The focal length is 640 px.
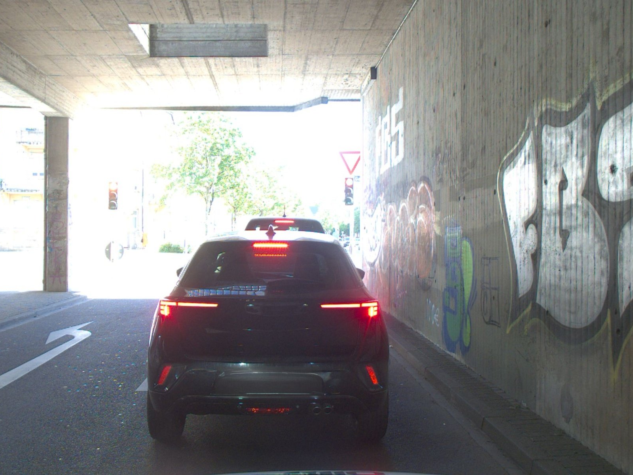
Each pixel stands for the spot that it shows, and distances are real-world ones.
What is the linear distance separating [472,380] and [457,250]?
177 centimetres

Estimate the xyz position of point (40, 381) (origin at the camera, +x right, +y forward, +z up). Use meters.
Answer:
(-2.86, 6.55, -1.42)

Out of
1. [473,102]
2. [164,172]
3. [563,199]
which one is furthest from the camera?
[164,172]

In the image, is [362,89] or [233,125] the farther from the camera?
[233,125]

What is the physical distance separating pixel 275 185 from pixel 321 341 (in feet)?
241

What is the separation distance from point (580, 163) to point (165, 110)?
1430cm

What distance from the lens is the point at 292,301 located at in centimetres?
435

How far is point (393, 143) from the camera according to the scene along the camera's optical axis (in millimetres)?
11795

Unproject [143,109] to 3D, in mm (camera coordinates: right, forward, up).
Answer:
(-4726, 17293, 3334)

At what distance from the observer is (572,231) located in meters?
4.81

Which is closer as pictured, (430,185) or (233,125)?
(430,185)

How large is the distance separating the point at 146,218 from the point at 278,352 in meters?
58.5

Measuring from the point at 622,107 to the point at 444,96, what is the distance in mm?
4304

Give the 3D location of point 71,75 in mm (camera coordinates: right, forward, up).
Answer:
(-5288, 13650, 3337)

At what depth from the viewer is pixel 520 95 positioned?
19.1ft

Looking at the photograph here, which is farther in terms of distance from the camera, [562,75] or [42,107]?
[42,107]

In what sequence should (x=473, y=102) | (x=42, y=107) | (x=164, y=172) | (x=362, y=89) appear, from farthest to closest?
(x=164, y=172) → (x=362, y=89) → (x=42, y=107) → (x=473, y=102)

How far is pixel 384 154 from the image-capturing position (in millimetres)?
12841

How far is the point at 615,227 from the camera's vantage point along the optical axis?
13.9ft

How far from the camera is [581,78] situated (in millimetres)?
4697

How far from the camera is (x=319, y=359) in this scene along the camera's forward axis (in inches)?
167

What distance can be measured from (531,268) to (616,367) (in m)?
1.49

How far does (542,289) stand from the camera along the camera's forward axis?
5.36 meters
